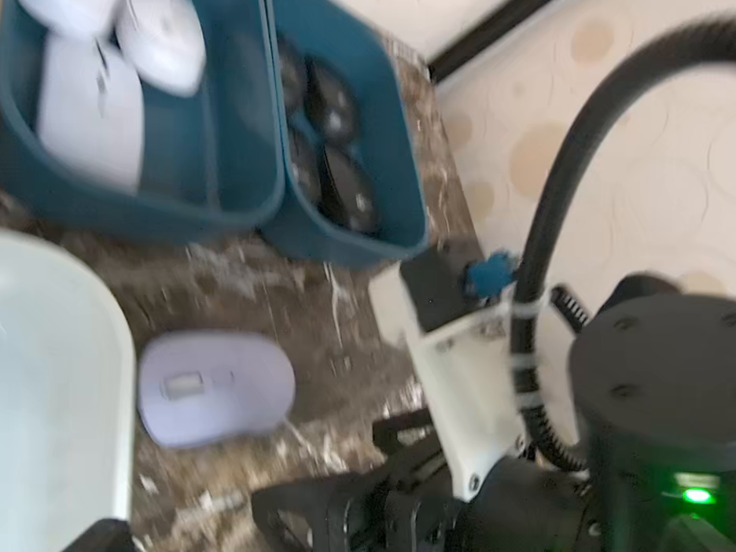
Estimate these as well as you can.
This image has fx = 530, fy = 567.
Input: What depth does the camera see pixel column 726, row 152 at?
Output: approx. 56.6 cm
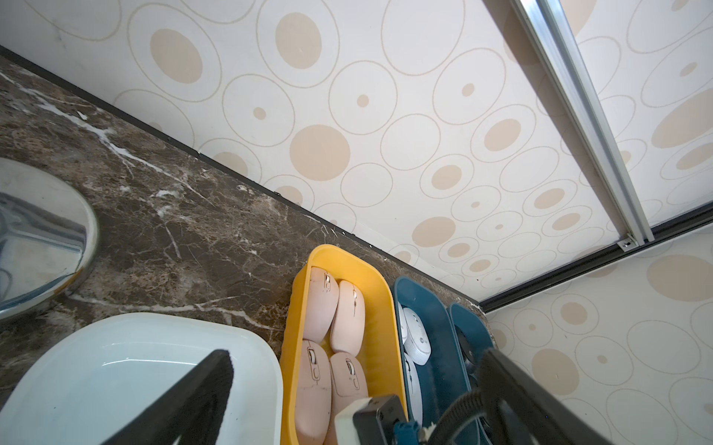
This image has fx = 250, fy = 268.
Input: What depth does the camera see pixel column 580, row 28 at?
Output: approx. 32.3 cm
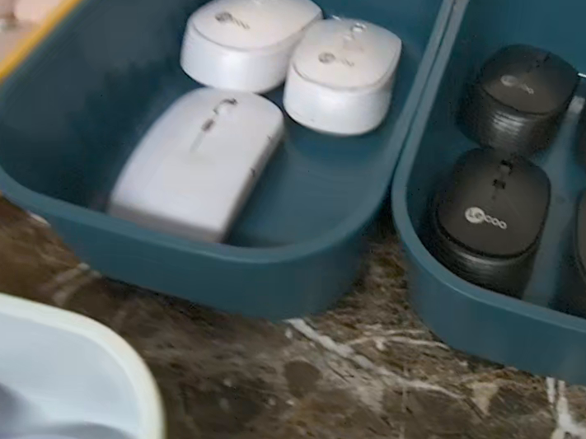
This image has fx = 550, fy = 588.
Input: What depth does the camera see pixel column 459, row 49 at?
Output: approx. 30.1 cm
